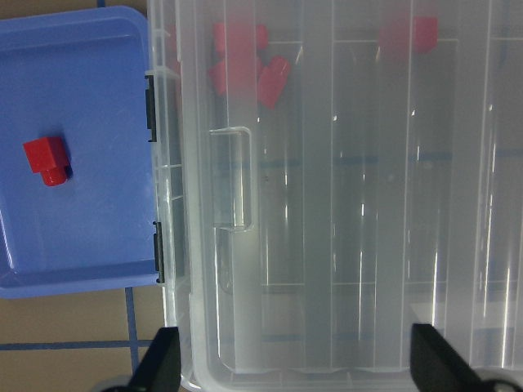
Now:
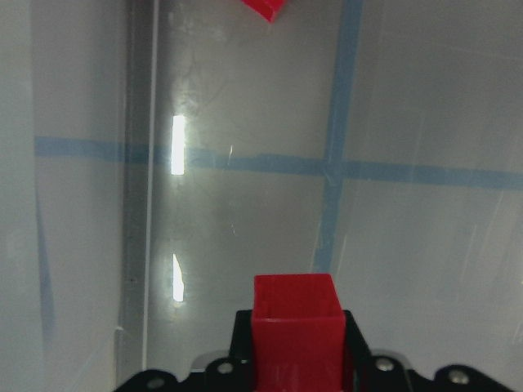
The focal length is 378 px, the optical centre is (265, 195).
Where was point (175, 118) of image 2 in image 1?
[239, 151]
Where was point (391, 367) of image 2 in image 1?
on the gripper
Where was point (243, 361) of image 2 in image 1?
on the gripper
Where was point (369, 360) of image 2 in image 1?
on the gripper
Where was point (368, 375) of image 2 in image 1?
on the gripper
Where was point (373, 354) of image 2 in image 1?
on the gripper
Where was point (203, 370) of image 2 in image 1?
on the gripper
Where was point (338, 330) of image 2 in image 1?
on the gripper
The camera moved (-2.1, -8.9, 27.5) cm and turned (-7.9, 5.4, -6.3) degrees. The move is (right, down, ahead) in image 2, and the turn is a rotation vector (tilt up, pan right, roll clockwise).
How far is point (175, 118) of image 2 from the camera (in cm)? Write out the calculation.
Match in image 1: (239, 151)
Lens distortion: small
Corrected for the turn = (239, 151) rotated by (7.9, -5.4, 6.3) degrees = (210, 92)
Parallax in x = 210 − 175 = 35 px
Pixels from centre = 210 − 265 = -55 px
Depth = (focal length × move right − pixels from centre × move ahead) / parallax = (378 × (-2.1) − (-55) × 27.5) / 35 = (-793.8 − (-1512.5)) / 35 = 718.7 / 35 = 20.5 cm
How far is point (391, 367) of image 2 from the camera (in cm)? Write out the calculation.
Match in image 1: it moves with the camera, so can't triangulate
Depth by eye ≈ 11.2 cm
